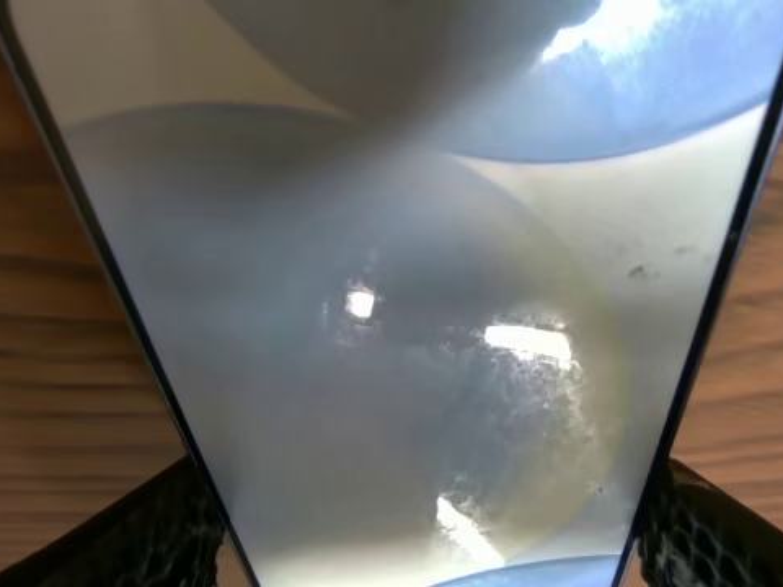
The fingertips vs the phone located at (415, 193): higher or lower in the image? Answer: Lower
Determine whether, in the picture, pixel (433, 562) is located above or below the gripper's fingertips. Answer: Below
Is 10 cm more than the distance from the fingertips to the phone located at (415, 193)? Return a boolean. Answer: True
